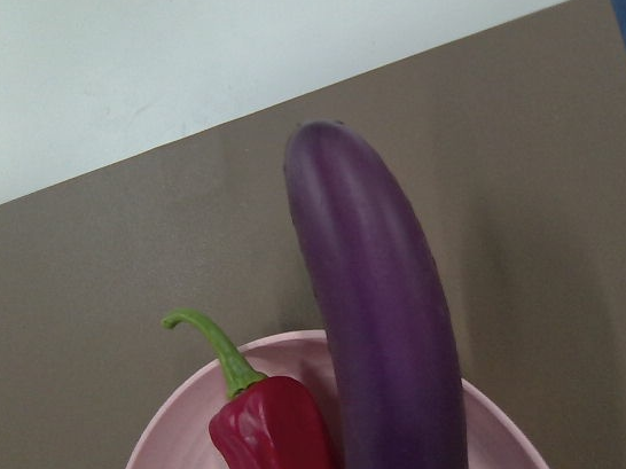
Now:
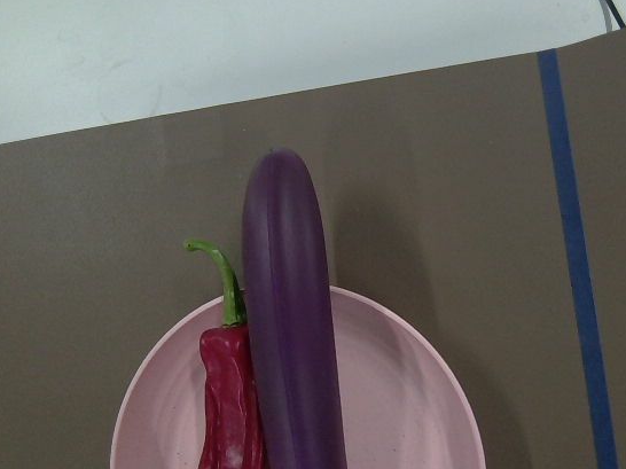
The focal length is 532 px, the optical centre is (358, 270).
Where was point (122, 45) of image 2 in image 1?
[144, 88]
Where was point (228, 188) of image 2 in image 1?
[234, 223]
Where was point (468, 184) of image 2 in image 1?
[531, 178]
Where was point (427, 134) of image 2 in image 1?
[468, 121]
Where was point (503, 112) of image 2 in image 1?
[570, 76]
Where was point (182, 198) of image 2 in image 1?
[185, 241]
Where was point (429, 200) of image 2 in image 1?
[480, 206]
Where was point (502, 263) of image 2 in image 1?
[593, 281]
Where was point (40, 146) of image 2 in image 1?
[42, 201]
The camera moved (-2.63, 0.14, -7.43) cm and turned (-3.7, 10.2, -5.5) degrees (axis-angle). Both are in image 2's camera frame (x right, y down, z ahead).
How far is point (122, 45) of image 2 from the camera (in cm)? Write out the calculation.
In image 1: (144, 88)
Lens distortion: small
Corrected for the turn = (144, 88) rotated by (3.7, -10.2, 5.5) degrees = (40, 2)
Disparity in x = 40 - 122 = -82 px
Pixels from centre = 40 - 358 = -318 px
Depth = (focal length * move right - pixels from centre * move ahead) / disparity = (532 * (-2.63) - (-318) * (-7.43)) / (-82) = (-1399.16 - 2362.74) / (-82) = -3761.9 / (-82) = 45.9 cm
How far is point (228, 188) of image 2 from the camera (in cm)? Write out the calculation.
In image 1: (234, 223)
Lens distortion: small
Corrected for the turn = (234, 223) rotated by (3.7, -10.2, 5.5) degrees = (134, 167)
Disparity in x = 134 - 228 = -94 px
Pixels from centre = 134 - 358 = -224 px
Depth = (focal length * move right - pixels from centre * move ahead) / disparity = (532 * (-2.63) - (-224) * (-7.43)) / (-94) = (-1399.16 - 1664.32) / (-94) = -3063.48 / (-94) = 32.6 cm
